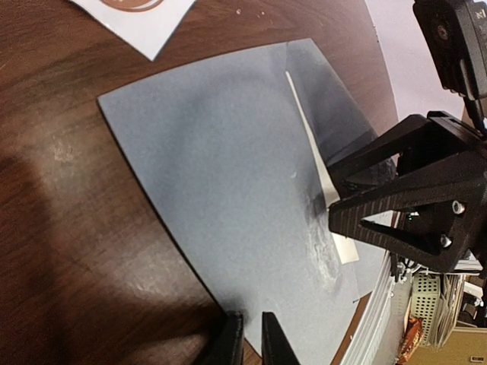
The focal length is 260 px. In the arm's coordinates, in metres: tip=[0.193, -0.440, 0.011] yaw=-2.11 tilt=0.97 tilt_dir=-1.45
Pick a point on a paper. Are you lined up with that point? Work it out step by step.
Paper: at (146, 30)
Where the gripper would land, going straight down: (243, 320)
Offset right in the image ≈ -0.051 m
Offset up in the image ≈ 0.102 m
Image right, in the arm's axes = (cos(yaw), sin(yaw)) = (cos(-2.11), sin(-2.11)) = (-0.513, -0.858)
Image up, in the arm's axes = (-sin(yaw), cos(yaw)) = (0.858, -0.513)
Move = offset right × image right + offset up × image up = -0.051 × (-0.513, -0.858) + 0.102 × (0.858, -0.513) = (0.114, -0.009) m
Goal = tip + move = (0.193, -0.440) + (0.114, -0.009) = (0.307, -0.449) m
Distance to move = √(0.114² + (-0.009)²) = 0.114 m
Lined up (within 0.02 m)? 0.114 ≥ 0.02, so no
